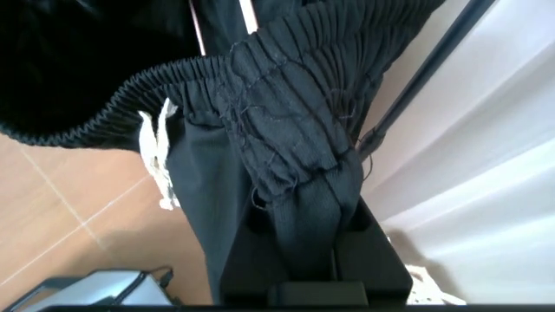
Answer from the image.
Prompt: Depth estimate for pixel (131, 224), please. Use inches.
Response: 45.0 inches.

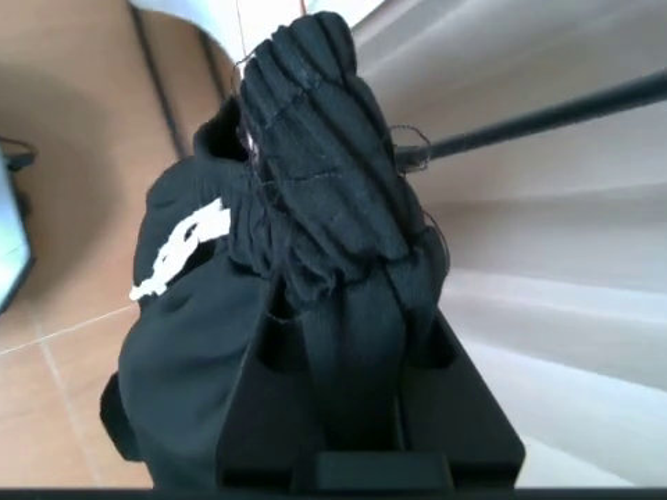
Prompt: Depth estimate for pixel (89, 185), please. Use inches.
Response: 42.7 inches.

